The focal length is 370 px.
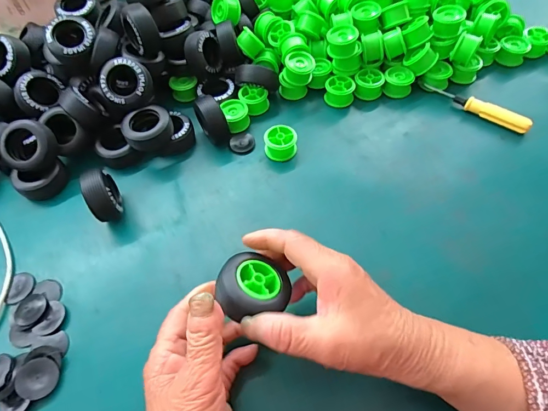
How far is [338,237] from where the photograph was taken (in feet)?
1.108

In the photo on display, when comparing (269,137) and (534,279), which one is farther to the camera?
(269,137)

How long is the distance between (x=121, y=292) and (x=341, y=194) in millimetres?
221

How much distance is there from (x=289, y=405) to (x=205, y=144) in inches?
11.00

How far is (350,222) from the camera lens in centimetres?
34.6

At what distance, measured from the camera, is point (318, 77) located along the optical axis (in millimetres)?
442

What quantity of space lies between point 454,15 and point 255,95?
0.238m

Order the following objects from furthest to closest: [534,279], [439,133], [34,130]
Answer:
1. [439,133]
2. [34,130]
3. [534,279]

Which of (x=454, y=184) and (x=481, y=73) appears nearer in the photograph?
(x=454, y=184)

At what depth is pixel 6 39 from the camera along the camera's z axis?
0.397m

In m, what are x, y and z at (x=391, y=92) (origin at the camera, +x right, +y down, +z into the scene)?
(0.139, -0.134, 0.437)

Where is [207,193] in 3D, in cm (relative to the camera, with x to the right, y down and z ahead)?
(-6.8, -1.2, 37.4)

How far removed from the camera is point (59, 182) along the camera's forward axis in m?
0.387

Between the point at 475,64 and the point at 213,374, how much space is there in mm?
436

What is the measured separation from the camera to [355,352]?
0.687 ft

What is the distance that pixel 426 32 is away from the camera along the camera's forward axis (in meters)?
0.417

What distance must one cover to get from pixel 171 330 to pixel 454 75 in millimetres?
414

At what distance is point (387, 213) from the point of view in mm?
349

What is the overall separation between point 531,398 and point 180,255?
27.1 centimetres

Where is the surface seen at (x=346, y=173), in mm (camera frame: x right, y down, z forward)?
(74, -32, 377)

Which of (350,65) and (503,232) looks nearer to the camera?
(503,232)

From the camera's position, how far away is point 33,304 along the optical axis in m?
0.310

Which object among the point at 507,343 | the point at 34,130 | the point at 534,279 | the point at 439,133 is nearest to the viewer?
the point at 507,343
